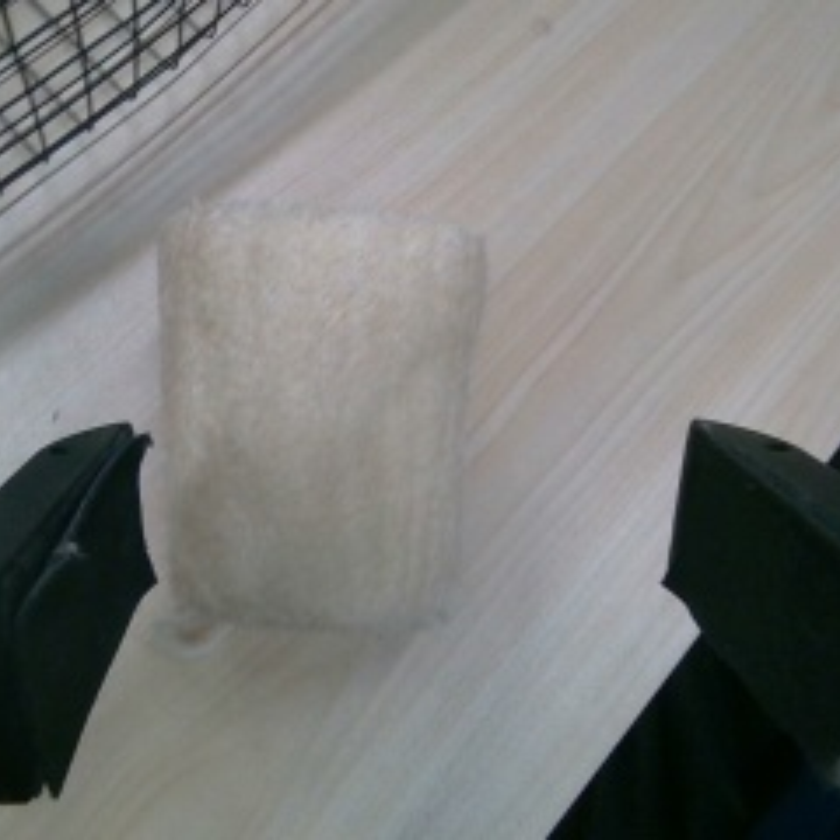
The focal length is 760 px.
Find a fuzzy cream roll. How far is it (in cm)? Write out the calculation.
Position in the image: (323, 302)
Edges: (301, 626), (325, 210)
Size in the image = √((325 − 301)² + (626 − 210)²) = 417 px
True size ≈ 7.1 cm
Depth = focal length × true size ÷ size in the image = 760 × 7.1 ÷ 417 = 12.9 cm
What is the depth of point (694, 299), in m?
0.22
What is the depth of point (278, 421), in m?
0.13
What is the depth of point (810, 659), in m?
0.07
